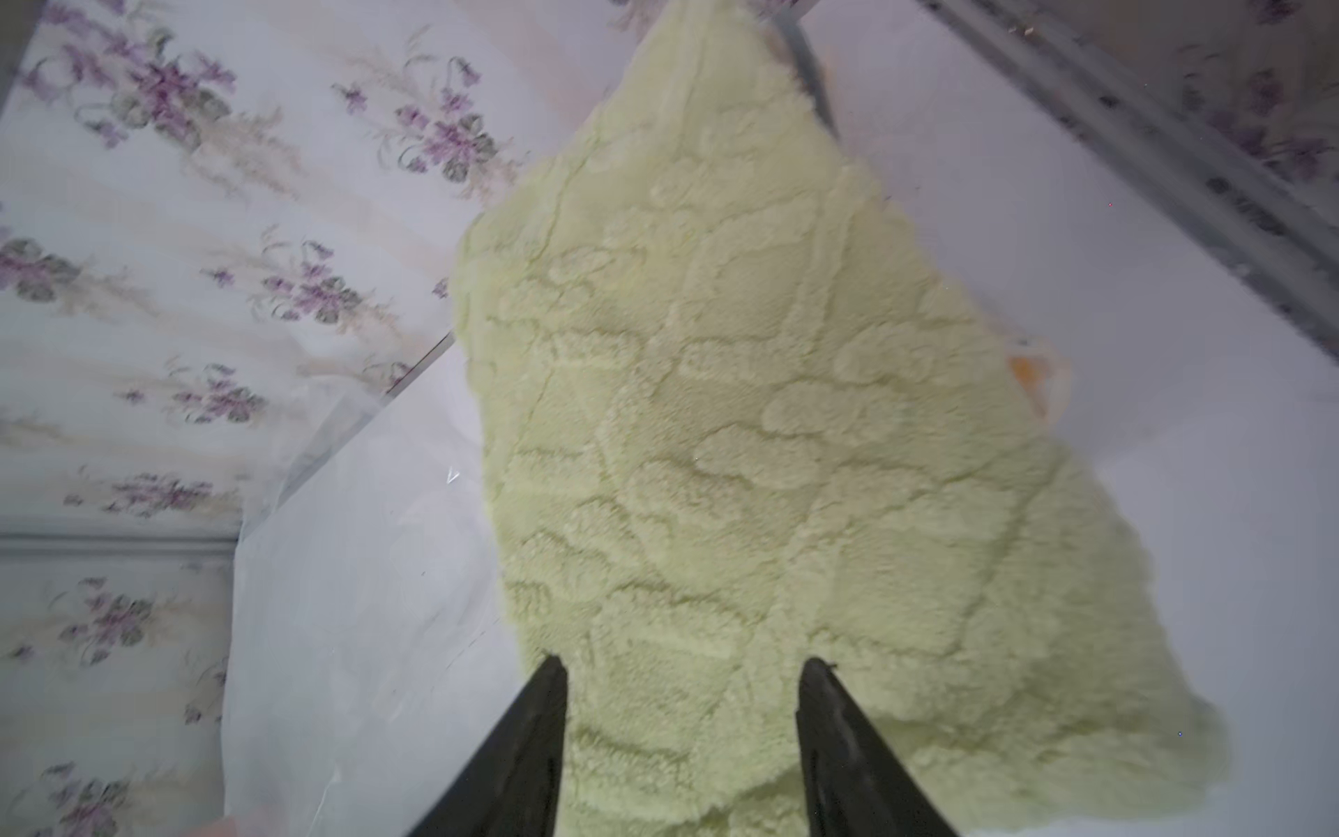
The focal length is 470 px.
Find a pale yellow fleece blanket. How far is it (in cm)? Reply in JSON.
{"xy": [778, 478], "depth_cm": 19.3}
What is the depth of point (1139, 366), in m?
0.257
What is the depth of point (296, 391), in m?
0.616
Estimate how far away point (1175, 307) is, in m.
0.255
